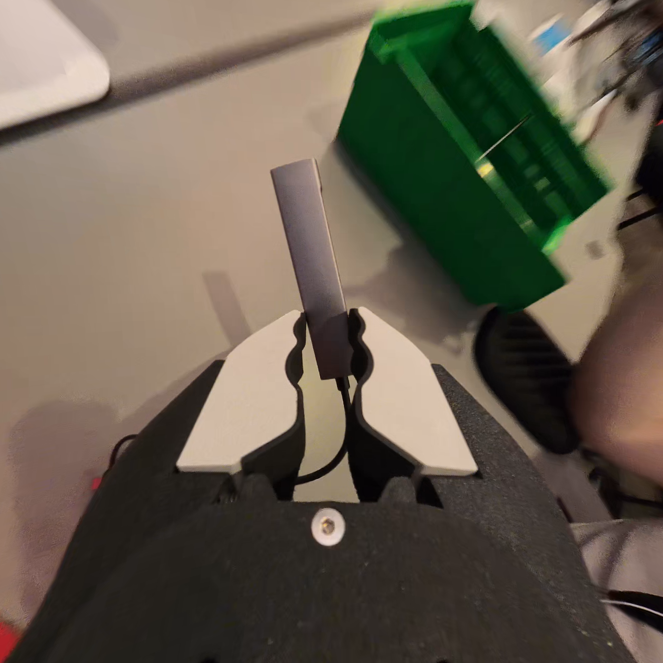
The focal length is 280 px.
**So how far away from us is point (26, 58) in this picture (centimeters)?**
20.7

**From where this photo was taken, how far away is point (491, 277) (centimeters)?**
29.8

**If I'm looking through this camera, how far away is point (651, 212) (centimeters)?**
127.1

